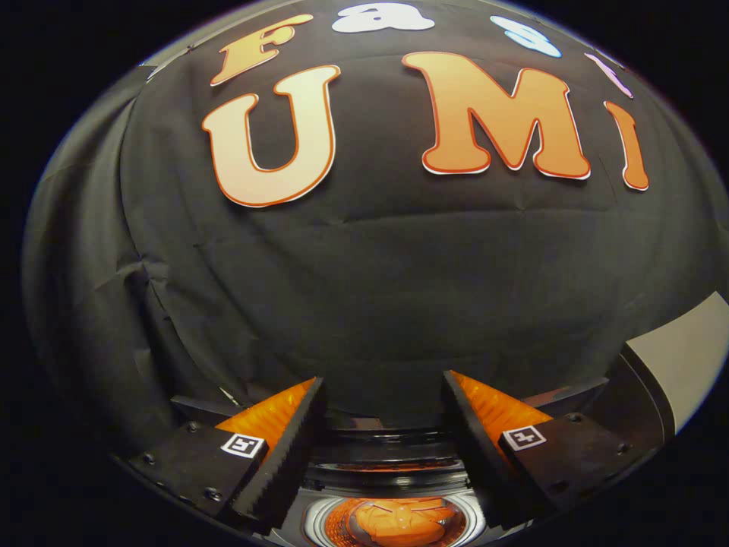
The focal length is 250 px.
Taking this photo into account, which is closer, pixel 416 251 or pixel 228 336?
pixel 416 251

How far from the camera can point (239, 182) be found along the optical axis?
448 millimetres

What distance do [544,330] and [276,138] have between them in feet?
2.577

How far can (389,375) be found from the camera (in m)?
0.605

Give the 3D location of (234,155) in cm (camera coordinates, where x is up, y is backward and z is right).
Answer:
(29.2, -42.3, -28.3)

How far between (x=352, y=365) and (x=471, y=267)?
0.406 m

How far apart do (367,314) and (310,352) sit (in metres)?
0.214

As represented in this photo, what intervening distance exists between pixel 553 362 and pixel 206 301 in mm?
1009

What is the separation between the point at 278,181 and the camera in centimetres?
43.5

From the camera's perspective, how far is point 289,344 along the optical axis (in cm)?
61.4

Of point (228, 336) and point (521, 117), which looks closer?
point (521, 117)

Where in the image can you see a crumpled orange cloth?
(398, 525)

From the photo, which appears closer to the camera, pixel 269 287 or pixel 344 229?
pixel 344 229

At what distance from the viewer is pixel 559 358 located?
1.712ft

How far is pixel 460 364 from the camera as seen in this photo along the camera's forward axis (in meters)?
0.558

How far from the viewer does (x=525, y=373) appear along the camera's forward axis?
554 millimetres

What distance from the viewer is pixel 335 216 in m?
0.449

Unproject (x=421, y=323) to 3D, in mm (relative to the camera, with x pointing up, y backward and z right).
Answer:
(-123, -519, 122)
